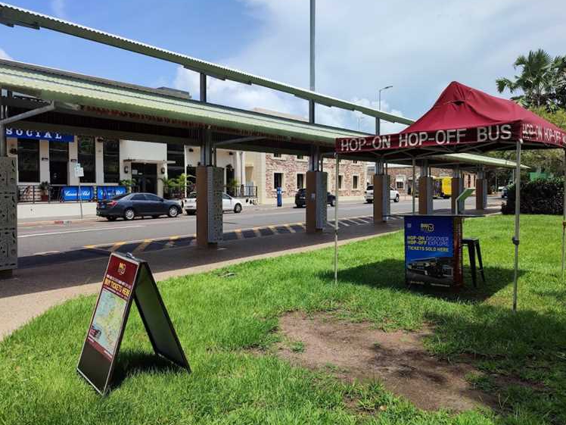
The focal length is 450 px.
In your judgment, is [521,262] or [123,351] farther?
[521,262]

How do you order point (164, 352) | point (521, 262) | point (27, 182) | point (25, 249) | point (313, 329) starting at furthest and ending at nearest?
point (27, 182) → point (25, 249) → point (521, 262) → point (313, 329) → point (164, 352)

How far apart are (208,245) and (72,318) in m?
6.87

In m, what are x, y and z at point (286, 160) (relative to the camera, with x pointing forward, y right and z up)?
(44.03, 0.34, 5.06)

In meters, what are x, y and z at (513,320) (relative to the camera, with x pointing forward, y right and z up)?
(5.47, 2.80, -1.31)

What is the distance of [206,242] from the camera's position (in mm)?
12564

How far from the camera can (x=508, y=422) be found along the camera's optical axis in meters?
3.26

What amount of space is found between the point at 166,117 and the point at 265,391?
6792 millimetres

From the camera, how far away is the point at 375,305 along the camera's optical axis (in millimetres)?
6225

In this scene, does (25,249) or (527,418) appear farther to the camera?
(25,249)

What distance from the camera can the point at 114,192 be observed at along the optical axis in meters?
32.5

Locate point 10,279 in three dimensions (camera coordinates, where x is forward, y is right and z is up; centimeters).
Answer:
(848, -506, -125)

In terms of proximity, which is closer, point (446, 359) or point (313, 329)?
point (446, 359)

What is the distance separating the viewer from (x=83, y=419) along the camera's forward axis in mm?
3316

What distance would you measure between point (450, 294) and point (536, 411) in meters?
3.62

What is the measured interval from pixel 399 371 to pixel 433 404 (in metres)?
0.64

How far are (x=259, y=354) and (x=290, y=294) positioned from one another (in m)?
2.27

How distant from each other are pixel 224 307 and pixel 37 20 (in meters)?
7.81

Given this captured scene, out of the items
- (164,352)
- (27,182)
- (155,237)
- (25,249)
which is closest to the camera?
(164,352)

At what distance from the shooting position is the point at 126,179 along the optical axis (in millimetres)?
34689

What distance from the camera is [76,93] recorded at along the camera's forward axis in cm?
779

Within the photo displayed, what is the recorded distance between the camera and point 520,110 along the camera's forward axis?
23.8 ft

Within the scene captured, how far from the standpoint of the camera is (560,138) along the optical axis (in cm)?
728
